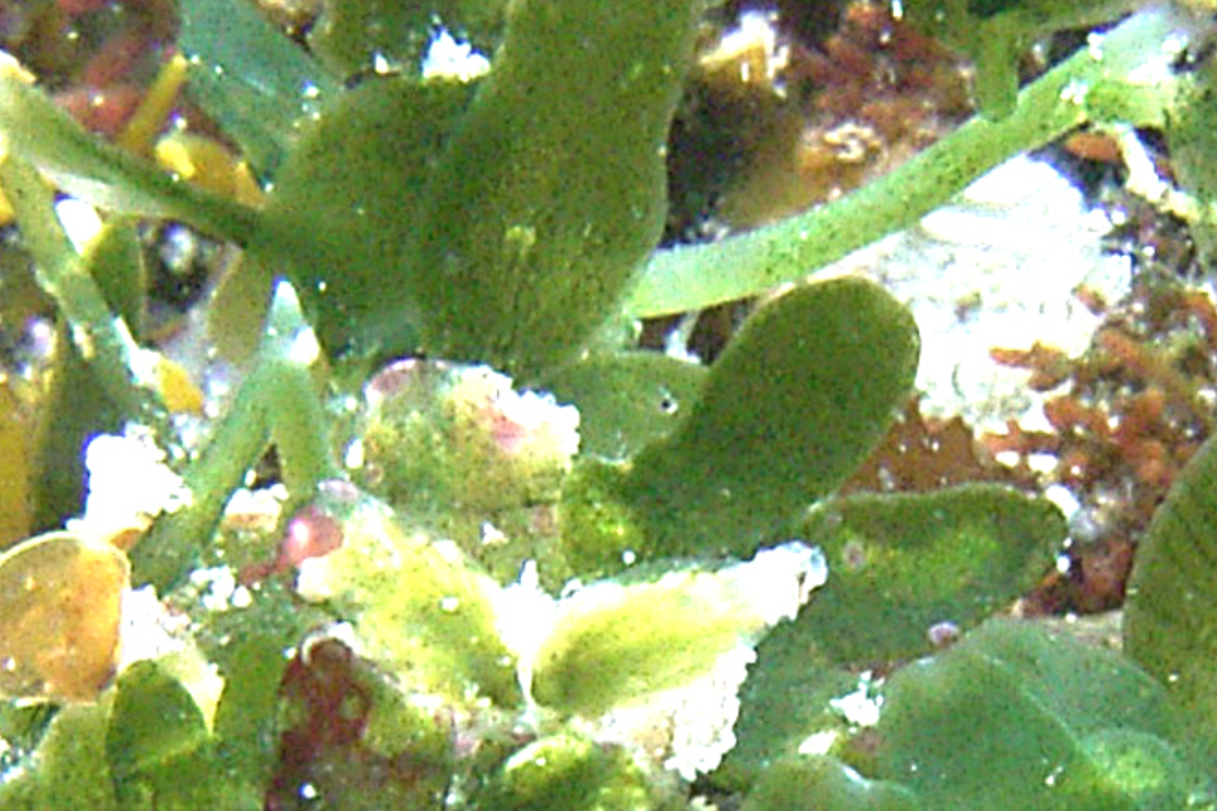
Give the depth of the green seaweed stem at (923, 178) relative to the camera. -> Looking through the camera, the green seaweed stem at (923, 178) is about 14.6 cm away.
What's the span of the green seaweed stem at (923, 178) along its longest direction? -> Along its longest axis, the green seaweed stem at (923, 178) measures 3.6 cm.
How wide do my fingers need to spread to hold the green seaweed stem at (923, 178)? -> The green seaweed stem at (923, 178) is roughly 0.3 cm across.
